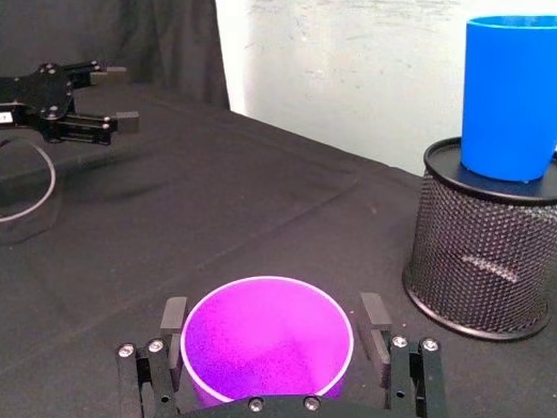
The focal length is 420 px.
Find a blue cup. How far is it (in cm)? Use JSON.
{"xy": [525, 62], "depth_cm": 19.7}
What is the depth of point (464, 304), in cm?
24.7
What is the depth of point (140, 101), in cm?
76.6
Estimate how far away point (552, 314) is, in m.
0.26
